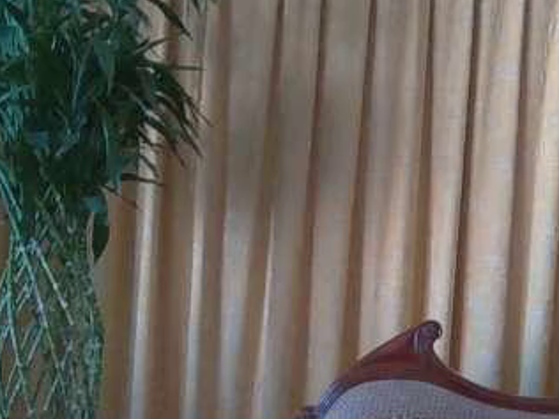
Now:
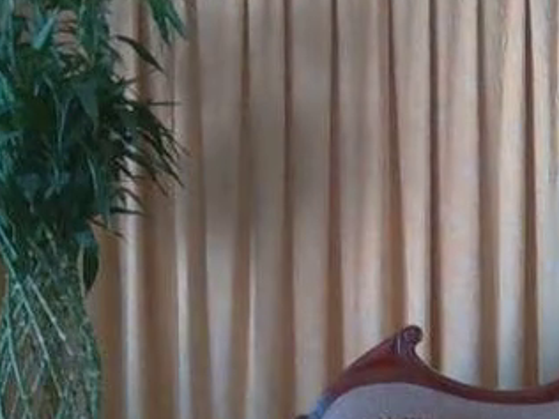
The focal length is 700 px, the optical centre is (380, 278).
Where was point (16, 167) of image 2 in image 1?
[27, 123]
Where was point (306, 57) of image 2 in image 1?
[342, 33]
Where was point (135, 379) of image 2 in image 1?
[142, 355]
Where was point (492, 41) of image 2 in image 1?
[539, 28]
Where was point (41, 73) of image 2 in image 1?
[59, 26]
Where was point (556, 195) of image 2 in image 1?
out of view
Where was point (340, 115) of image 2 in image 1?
[373, 96]
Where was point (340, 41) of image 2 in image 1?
[378, 18]
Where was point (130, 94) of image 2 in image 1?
[152, 56]
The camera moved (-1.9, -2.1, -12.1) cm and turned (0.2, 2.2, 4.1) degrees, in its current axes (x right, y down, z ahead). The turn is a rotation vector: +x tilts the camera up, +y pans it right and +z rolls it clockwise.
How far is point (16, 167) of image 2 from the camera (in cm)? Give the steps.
Match in image 1: (27, 123)
Lens distortion: small
Without the rotation = (27, 123) rotated by (-0.2, -2.2, -4.1) degrees = (-18, 149)
Parallax in x = -18 - 16 = -34 px
Pixels from centre = -18 - 380 = -398 px
Depth = (focal length · move right - pixels from centre · move ahead) / parallax = (700 · (-1.9) - (-398) · (-12.1)) / (-34) = (-1330 - 4815.8) / (-34) = -6145.8 / (-34) = 180.8 cm
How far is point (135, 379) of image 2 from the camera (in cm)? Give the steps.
Match in image 1: (142, 355)
Lens distortion: small
Without the rotation = (142, 355) rotated by (-0.2, -2.2, -4.1) degrees = (118, 377)
Parallax in x = 118 - 135 = -17 px
Pixels from centre = 118 - 380 = -262 px
Depth = (focal length · move right - pixels from centre · move ahead) / parallax = (700 · (-1.9) - (-262) · (-12.1)) / (-17) = (-1330 - 3170.2) / (-17) = -4500.2 / (-17) = 264.7 cm
